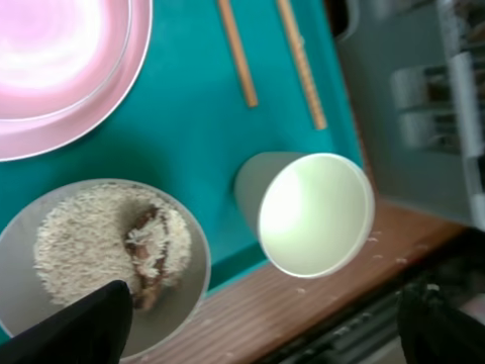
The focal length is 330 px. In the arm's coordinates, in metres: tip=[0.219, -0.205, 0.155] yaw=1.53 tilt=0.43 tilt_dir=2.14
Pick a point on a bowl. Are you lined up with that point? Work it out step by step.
Bowl: at (94, 264)
Spot straight below the gripper: (187, 183)
Offset right in the picture ≈ -0.066 m
Offset up in the picture ≈ -0.049 m
Picture right, in the arm's axes = (cos(yaw), sin(yaw)) = (cos(1.53), sin(1.53)) = (0.041, 0.999)
Picture up, in the arm's axes = (-sin(yaw), cos(yaw)) = (-0.999, 0.041)
Move = offset right * picture right + offset up * picture up = -0.066 * (0.041, 0.999) + (-0.049) * (-0.999, 0.041) = (0.046, -0.068) m
New position = tip + move = (0.219, -0.205) + (0.046, -0.068) = (0.265, -0.273) m
Length of the move = sqrt(0.046^2 + (-0.068)^2) = 0.082 m
Lined up (within 0.02 m)? 0.082 >= 0.02, so no
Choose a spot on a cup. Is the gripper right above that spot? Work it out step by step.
Cup: at (311, 211)
Spot straight below the gripper: (187, 183)
Offset right in the picture ≈ 0.089 m
Offset up in the picture ≈ -0.022 m
Picture right, in the arm's axes = (cos(yaw), sin(yaw)) = (cos(1.53), sin(1.53)) = (0.041, 0.999)
Picture up, in the arm's axes = (-sin(yaw), cos(yaw)) = (-0.999, 0.041)
Move = offset right * picture right + offset up * picture up = 0.089 * (0.041, 0.999) + (-0.022) * (-0.999, 0.041) = (0.026, 0.088) m
New position = tip + move = (0.219, -0.205) + (0.026, 0.088) = (0.245, -0.117) m
Length of the move = sqrt(0.026^2 + 0.088^2) = 0.092 m
Lined up (within 0.02 m)? 0.092 >= 0.02, so no
